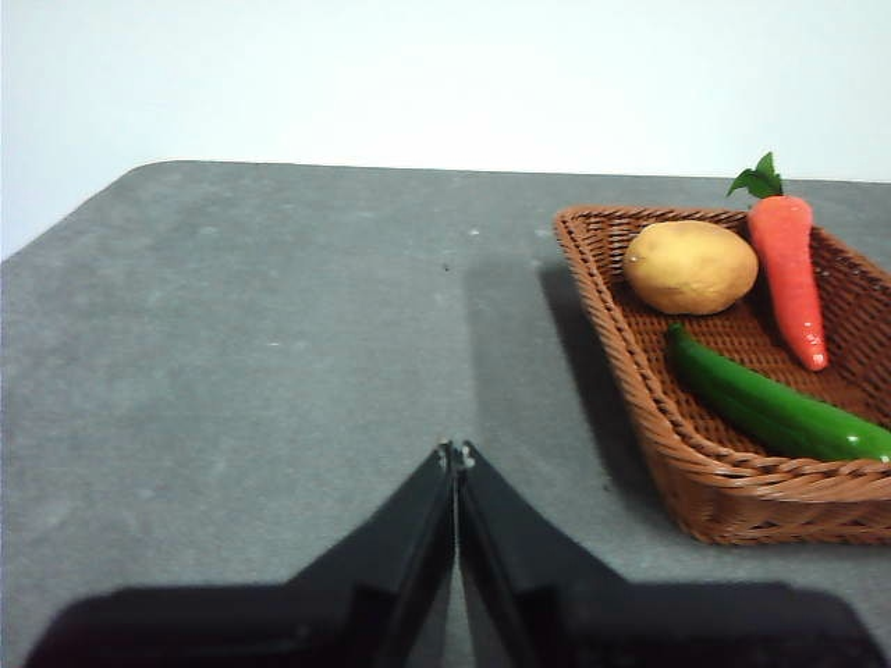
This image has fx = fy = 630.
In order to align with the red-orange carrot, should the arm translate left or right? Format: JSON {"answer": "right"}
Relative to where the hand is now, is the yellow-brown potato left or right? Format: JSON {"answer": "right"}
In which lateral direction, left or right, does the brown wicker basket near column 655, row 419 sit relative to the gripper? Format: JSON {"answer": "right"}
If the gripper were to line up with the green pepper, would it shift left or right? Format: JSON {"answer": "right"}
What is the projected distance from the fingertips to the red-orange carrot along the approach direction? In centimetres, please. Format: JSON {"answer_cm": 27.6}
